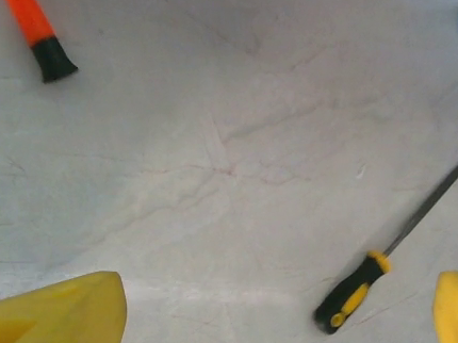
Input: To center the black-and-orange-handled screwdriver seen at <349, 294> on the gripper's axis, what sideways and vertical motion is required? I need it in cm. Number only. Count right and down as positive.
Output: (+4.5, +12.8)
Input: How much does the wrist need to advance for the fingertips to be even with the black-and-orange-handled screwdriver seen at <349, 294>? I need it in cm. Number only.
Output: 12.0
